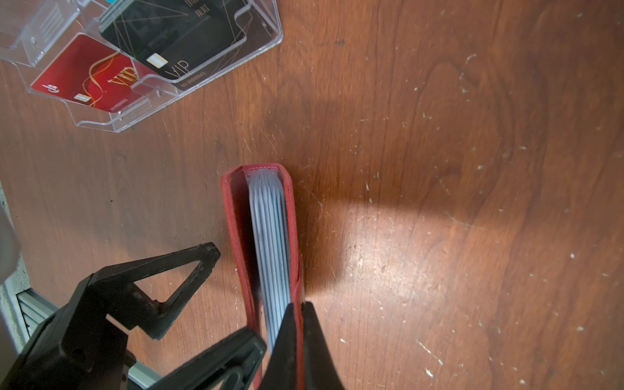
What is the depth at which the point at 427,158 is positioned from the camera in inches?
4.74

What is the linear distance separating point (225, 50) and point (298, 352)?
0.157 meters

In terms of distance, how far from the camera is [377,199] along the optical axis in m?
0.134

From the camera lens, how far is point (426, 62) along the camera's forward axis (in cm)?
11.2

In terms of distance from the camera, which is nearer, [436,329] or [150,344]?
[436,329]

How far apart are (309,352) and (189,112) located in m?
0.182

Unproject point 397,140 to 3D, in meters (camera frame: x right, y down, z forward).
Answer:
(0.055, -0.026, 0.124)

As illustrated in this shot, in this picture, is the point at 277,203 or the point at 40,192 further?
the point at 40,192

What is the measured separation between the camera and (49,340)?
0.109m

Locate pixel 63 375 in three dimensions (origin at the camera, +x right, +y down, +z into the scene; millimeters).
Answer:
(-114, 83, 105)

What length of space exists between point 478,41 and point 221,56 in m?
0.144

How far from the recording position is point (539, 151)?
10.2cm

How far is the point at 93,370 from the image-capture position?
11.8cm

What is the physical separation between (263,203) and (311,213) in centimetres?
5.3

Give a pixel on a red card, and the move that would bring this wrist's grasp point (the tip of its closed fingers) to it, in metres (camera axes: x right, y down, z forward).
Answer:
(91,77), offset (-0.158, -0.131, 0.072)

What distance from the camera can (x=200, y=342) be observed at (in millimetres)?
241

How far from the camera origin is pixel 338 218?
146mm

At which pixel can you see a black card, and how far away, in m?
(175, 37), 0.132 m

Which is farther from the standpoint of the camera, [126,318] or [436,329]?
[126,318]
